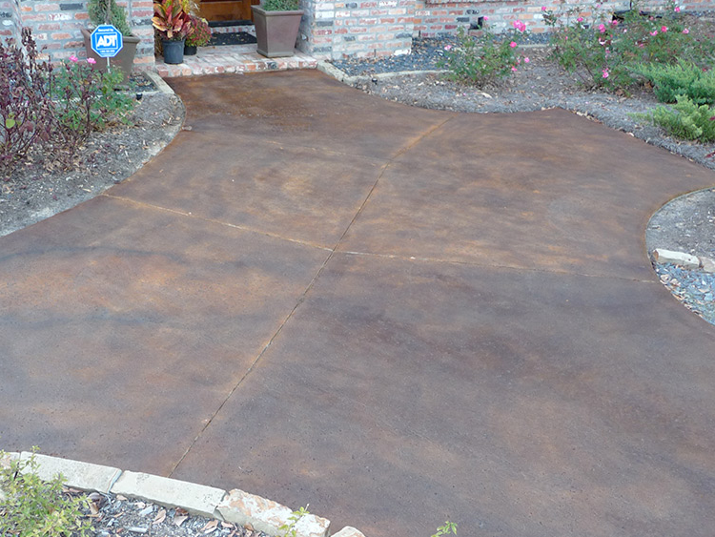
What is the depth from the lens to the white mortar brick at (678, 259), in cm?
435.5
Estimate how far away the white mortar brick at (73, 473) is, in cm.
271.1
